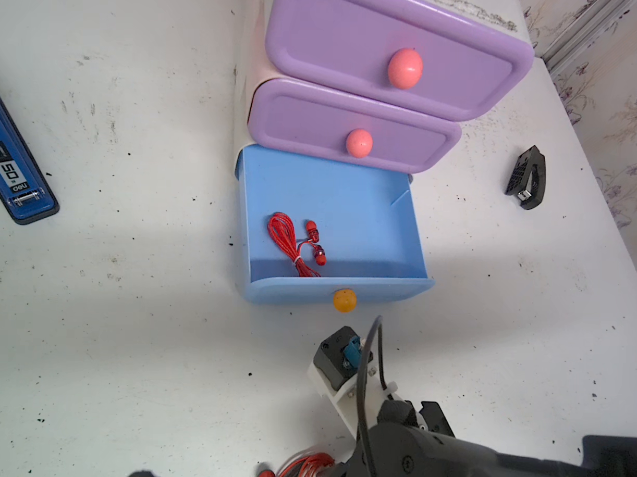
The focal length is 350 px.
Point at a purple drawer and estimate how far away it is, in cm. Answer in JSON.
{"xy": [339, 24], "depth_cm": 22.8}
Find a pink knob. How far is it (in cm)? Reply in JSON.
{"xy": [405, 63], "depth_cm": 24.3}
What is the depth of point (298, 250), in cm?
38.2
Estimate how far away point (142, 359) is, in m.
0.311
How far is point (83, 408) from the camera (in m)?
0.285
